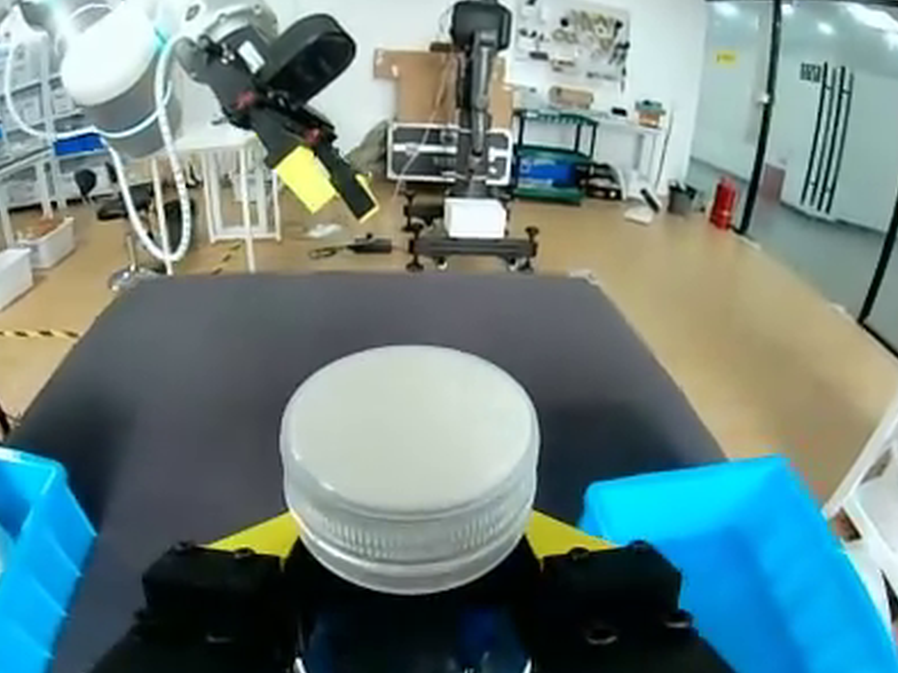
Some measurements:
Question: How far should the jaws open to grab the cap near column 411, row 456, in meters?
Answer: Approx. 0.041 m.

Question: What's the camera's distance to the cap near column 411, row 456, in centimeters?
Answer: Approx. 7.4 cm.

